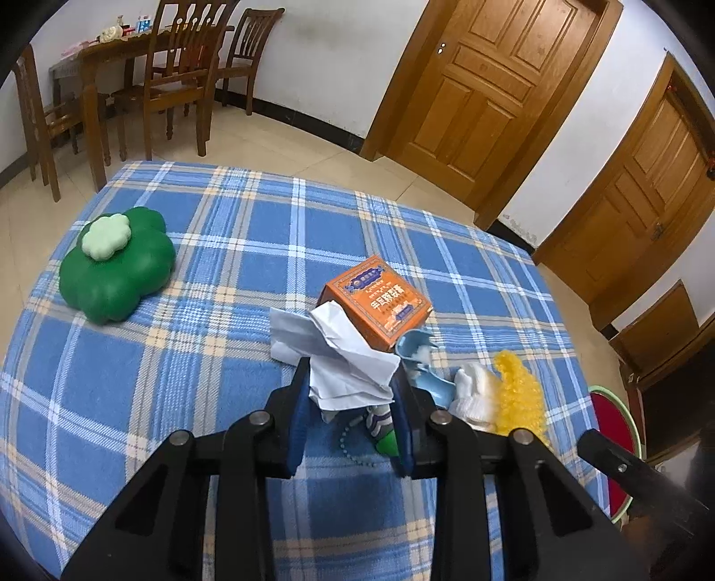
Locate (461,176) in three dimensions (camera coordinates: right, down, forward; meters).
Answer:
(0.734, -0.821, 1.657)

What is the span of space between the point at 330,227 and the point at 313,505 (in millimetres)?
211

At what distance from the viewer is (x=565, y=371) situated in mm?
234

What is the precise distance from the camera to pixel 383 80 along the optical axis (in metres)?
1.290

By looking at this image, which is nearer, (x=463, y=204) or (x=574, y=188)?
(x=574, y=188)

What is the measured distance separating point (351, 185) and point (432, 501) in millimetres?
1460

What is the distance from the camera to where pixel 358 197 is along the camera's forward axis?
283 mm

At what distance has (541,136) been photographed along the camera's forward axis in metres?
1.079

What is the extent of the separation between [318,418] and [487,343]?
0.158 meters

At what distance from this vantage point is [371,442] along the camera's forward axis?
0.459 feet

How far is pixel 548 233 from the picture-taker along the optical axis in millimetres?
1417

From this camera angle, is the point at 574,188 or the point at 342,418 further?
the point at 574,188

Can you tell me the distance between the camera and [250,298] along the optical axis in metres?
0.171

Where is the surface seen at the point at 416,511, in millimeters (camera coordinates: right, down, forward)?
(36, 124, 119)

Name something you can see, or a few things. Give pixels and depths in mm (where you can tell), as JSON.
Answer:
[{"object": "crumpled white paper", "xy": [340, 353]}, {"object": "dining table", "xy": [111, 51]}, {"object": "bead chain", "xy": [342, 442]}, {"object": "yellow foam net", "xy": [519, 398]}, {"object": "blue plaid tablecloth", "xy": [201, 402], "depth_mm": 122}, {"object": "orange box", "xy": [380, 304], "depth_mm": 142}]

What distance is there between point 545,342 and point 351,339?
26.0cm

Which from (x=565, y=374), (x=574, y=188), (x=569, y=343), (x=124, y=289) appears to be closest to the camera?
(x=124, y=289)

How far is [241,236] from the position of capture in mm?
199
